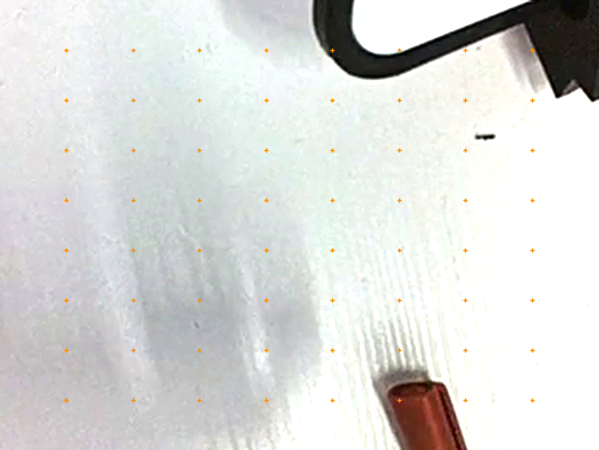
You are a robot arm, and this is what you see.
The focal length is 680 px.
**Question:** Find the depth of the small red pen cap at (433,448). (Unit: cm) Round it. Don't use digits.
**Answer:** Sixteen centimetres

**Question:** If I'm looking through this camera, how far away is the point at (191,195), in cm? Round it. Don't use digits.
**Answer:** Fifteen centimetres

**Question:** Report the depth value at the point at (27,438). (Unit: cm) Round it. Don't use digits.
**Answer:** Thirteen centimetres

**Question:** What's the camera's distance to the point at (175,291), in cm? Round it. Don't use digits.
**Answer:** Fifteen centimetres

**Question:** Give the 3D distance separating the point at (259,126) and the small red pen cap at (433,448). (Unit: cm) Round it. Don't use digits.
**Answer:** Nine centimetres

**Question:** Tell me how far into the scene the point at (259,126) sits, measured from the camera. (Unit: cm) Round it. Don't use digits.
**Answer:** Fifteen centimetres

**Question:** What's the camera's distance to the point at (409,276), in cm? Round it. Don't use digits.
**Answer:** Seventeen centimetres

